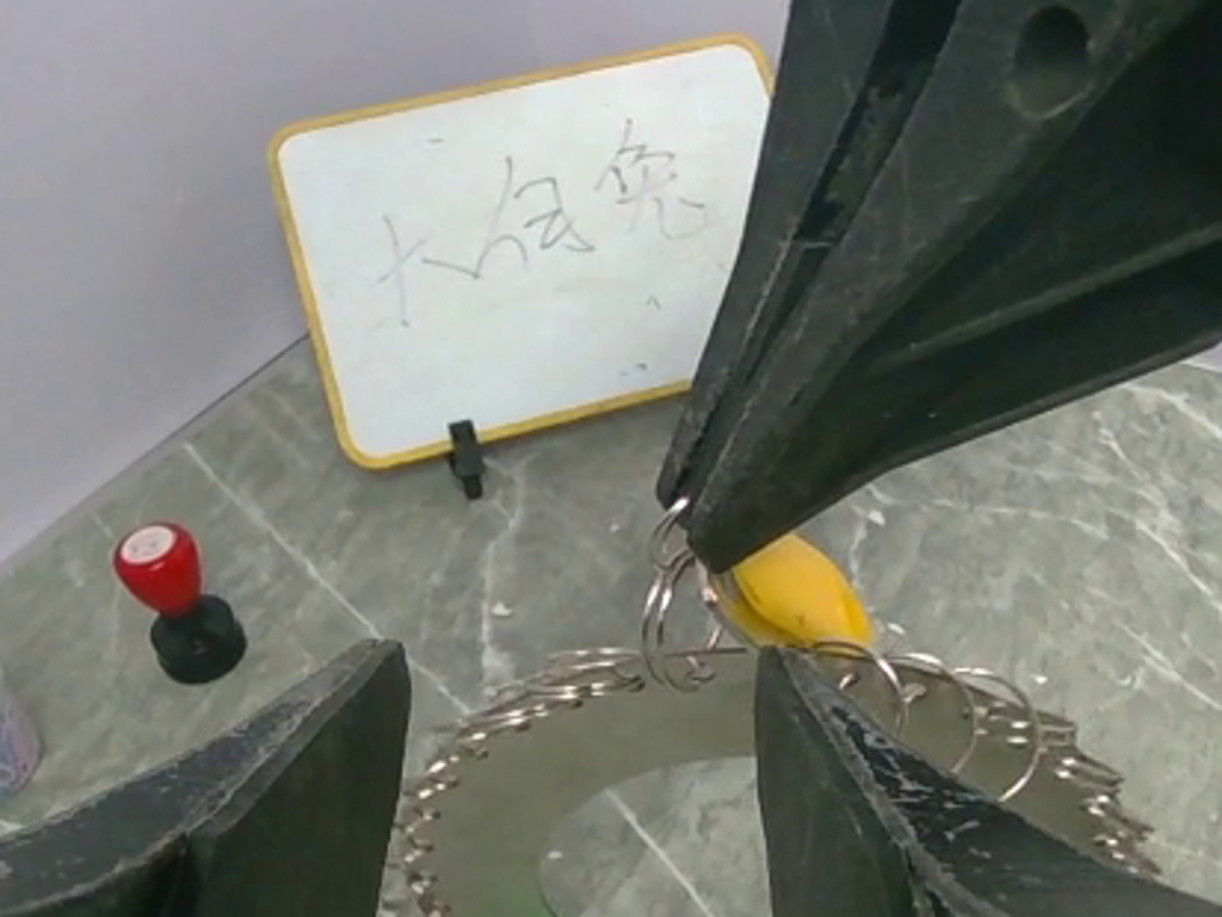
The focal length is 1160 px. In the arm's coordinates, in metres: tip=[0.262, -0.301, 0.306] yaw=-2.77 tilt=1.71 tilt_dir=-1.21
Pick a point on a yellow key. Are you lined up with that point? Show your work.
Yellow key: at (794, 601)
Where the gripper would land, going straight down: below the picture
Gap right in the picture ≈ 0.023 m
Gap up in the picture ≈ 0.025 m
Picture right, in the arm's axes = (cos(yaw), sin(yaw)) = (cos(-2.77), sin(-2.77)) = (-0.932, -0.363)
Picture up, in the arm's axes = (-sin(yaw), cos(yaw)) = (0.363, -0.932)
Move = gap right × picture right + gap up × picture up = 0.023 × (-0.932, -0.363) + 0.025 × (0.363, -0.932) = (-0.012, -0.032) m
Target = tip + move = (0.262, -0.301) + (-0.012, -0.032) = (0.250, -0.333) m
Distance to move = √((-0.012)² + (-0.032)²) = 0.034 m
Lined up (within 0.02 m)? 0.034 ≥ 0.02, so no
